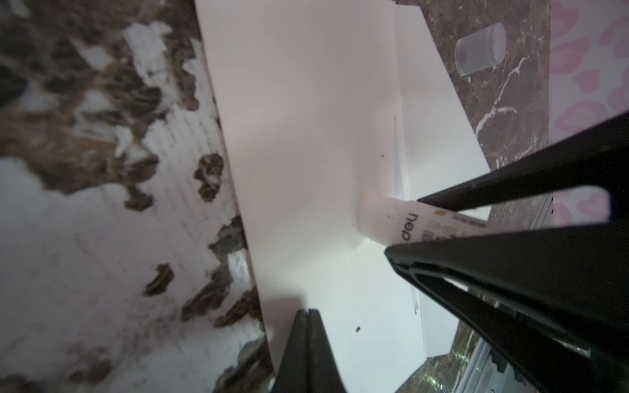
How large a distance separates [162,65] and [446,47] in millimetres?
186

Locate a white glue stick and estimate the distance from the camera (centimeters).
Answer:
(384, 219), 10.0 centimeters

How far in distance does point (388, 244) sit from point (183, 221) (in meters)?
0.084

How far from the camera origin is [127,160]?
0.197ft

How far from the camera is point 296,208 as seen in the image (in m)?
0.092

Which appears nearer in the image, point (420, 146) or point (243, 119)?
point (243, 119)

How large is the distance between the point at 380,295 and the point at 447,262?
0.071m

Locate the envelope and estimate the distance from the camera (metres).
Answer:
[306, 136], 0.092 metres

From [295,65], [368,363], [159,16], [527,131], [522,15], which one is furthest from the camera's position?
[527,131]

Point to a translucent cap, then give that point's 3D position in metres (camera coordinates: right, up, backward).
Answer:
(480, 49), at (0.126, 0.099, -0.159)

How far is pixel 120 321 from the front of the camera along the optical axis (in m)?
0.062

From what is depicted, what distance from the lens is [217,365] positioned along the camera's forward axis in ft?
0.256

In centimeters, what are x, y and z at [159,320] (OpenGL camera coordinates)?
(-4.5, -3.5, -6.7)

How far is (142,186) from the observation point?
62 mm

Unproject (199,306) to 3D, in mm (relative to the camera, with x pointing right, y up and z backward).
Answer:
(-35, -34, -73)

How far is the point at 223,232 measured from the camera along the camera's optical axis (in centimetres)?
7.6

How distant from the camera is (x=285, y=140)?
0.087 metres

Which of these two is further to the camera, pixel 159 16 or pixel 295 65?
pixel 295 65

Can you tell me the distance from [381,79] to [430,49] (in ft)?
0.199

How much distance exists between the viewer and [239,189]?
0.256ft
